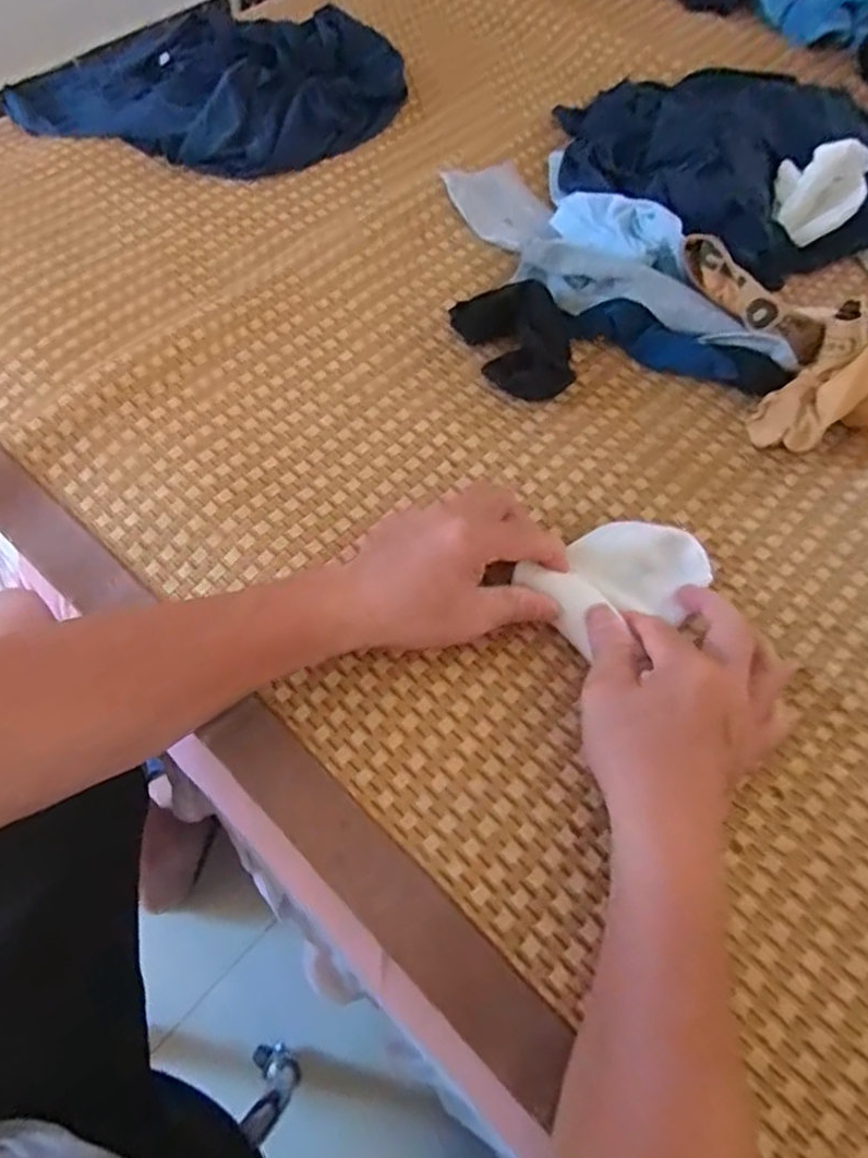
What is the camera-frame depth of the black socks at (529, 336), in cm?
54.1
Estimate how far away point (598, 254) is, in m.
0.552
